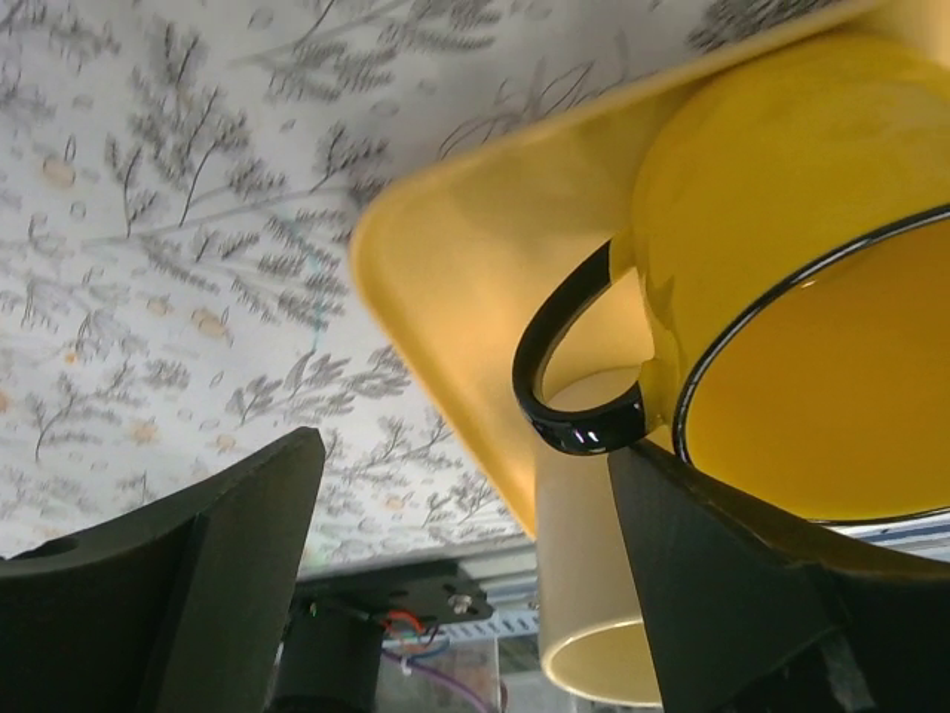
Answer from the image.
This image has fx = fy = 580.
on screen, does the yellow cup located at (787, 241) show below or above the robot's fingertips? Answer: above
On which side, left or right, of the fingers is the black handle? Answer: right
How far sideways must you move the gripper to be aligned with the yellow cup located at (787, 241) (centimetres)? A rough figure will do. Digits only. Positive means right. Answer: +6
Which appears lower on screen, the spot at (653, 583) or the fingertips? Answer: the spot at (653, 583)
